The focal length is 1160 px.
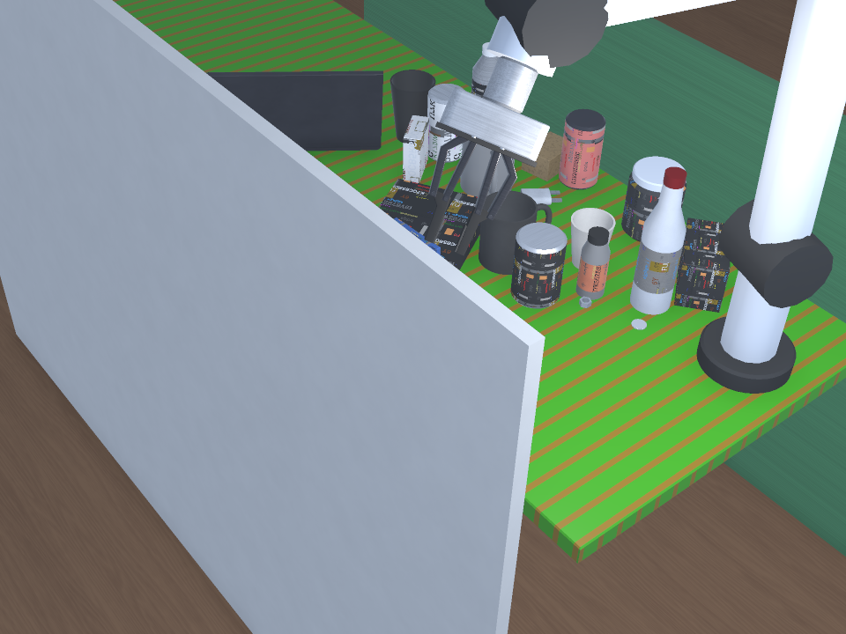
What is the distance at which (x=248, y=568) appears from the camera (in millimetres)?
2012

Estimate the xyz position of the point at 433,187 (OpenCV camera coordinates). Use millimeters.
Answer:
(11, -144, 1279)

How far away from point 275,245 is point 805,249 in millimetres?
655

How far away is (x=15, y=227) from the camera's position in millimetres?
2360

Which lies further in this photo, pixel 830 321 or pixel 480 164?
pixel 480 164

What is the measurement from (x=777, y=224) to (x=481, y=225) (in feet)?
1.56

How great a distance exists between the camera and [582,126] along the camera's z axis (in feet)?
6.15

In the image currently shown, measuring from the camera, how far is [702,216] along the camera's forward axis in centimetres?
226.9

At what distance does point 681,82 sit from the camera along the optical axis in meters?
2.17

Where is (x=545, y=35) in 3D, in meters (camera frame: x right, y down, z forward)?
(0.129, -0.297, 1.220)

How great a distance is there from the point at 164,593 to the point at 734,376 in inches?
47.83

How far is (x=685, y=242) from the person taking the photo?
5.643 ft

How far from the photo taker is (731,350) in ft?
5.22

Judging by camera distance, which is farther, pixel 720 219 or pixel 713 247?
pixel 720 219

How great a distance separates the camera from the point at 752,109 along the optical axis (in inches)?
81.34

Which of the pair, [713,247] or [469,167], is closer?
[713,247]

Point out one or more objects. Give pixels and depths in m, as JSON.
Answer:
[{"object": "mug", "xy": [505, 232], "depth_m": 1.723}]

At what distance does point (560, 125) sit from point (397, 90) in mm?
627
